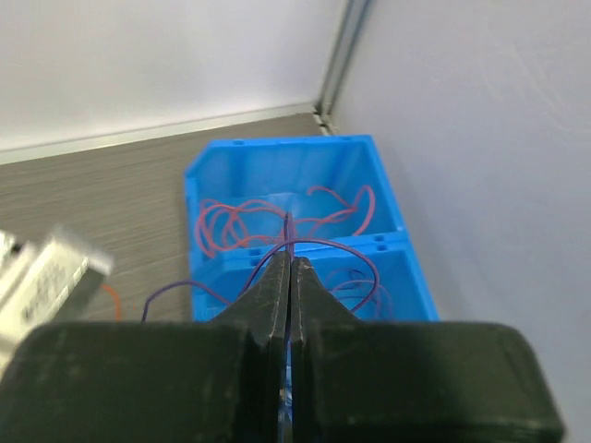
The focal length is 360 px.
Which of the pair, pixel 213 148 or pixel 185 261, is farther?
pixel 185 261

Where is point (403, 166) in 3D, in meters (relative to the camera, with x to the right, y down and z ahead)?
(0.155, -0.079, 0.527)

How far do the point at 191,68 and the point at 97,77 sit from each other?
12.1 cm

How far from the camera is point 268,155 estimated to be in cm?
44.5

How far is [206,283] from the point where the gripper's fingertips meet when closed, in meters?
0.244

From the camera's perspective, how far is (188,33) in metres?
0.462

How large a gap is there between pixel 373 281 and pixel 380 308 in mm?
34

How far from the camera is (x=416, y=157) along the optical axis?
19.48 inches

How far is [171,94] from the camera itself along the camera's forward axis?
531mm

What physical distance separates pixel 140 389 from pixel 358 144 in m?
0.456

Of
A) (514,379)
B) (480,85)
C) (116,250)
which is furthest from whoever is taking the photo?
(116,250)

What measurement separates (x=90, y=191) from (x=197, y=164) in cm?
16.6

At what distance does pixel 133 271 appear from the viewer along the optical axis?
0.440 meters

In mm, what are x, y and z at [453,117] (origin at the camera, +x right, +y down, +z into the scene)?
(183, -121, 420)

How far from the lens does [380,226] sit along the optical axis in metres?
0.435

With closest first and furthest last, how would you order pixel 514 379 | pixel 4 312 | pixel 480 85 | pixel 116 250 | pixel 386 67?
pixel 514 379
pixel 4 312
pixel 480 85
pixel 116 250
pixel 386 67

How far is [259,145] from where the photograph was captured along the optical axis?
0.426 metres

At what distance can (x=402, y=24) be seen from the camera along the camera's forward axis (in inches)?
18.01

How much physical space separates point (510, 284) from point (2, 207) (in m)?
0.619

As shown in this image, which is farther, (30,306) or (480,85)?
(480,85)

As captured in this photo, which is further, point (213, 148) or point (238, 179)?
point (238, 179)

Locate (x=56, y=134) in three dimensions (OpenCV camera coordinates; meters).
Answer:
(-0.344, -0.124, 0.513)

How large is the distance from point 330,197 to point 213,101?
0.240m

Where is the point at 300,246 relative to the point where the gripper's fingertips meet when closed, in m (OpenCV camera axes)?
(0.007, 0.008, 0.221)

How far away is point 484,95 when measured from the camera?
37.6cm

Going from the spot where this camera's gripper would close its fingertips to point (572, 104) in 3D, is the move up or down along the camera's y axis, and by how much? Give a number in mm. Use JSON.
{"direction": "up", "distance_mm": 116}

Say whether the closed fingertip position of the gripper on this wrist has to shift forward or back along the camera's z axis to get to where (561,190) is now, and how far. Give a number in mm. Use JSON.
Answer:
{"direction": "forward", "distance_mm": 177}
